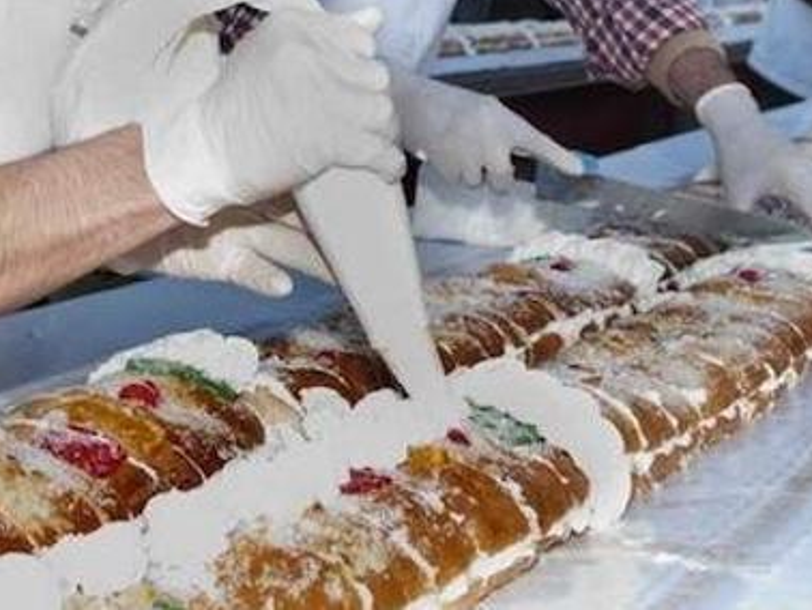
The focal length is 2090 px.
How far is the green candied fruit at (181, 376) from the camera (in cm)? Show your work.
Opposite edges: (134, 369), (239, 394)
Real size: about 8.3 cm
Size in pixels = sqrt((239 - 134)^2 + (394 - 369)^2) = 108 px
Depth = focal length * real size / size in pixels = 2090 * 8.3 / 108 = 160.6 cm
